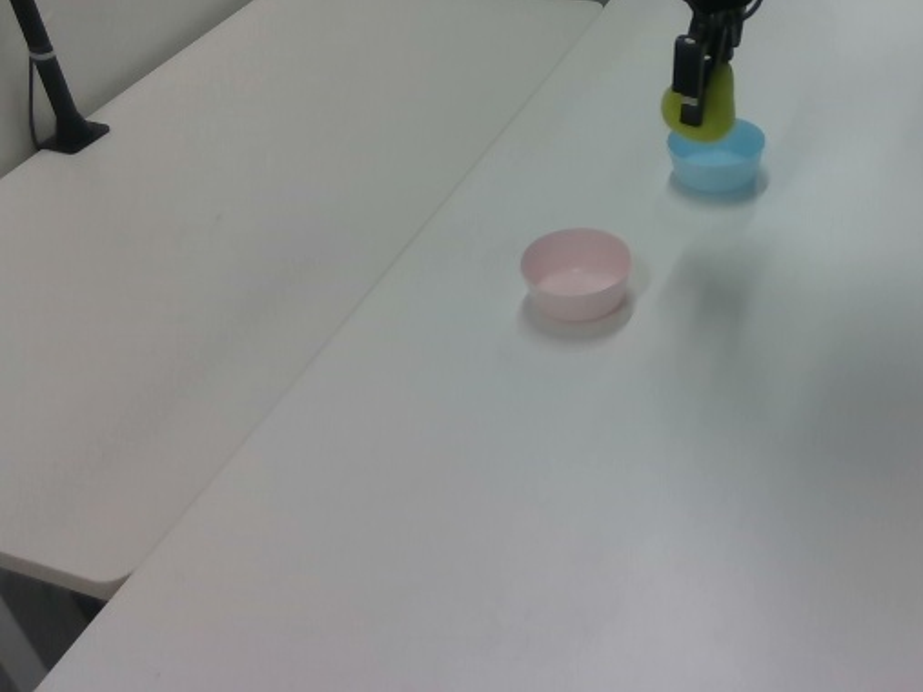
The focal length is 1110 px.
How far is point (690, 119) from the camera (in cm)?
108.7
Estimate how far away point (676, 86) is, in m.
1.05
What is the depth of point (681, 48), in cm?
102.2
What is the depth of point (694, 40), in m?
1.02
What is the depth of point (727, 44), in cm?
110.3
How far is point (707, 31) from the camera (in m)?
1.03
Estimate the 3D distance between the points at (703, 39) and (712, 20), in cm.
1.9
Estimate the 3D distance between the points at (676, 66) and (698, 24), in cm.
4.4
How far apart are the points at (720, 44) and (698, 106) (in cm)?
6.5
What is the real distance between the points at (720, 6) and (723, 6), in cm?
0.3
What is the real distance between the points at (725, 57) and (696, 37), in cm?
10.7
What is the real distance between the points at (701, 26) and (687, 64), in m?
0.04
